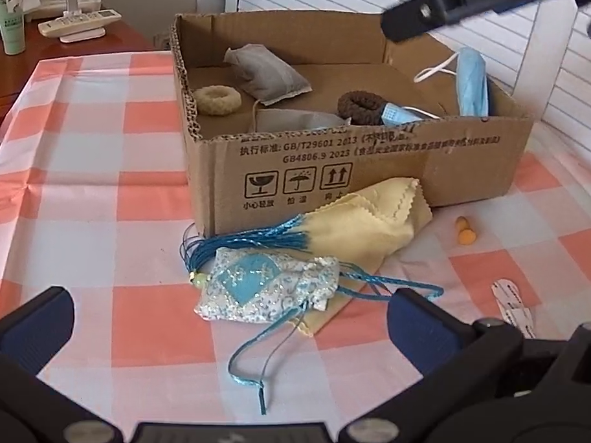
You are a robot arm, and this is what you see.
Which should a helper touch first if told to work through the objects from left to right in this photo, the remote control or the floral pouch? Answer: the remote control
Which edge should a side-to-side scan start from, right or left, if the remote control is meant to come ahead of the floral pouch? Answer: left
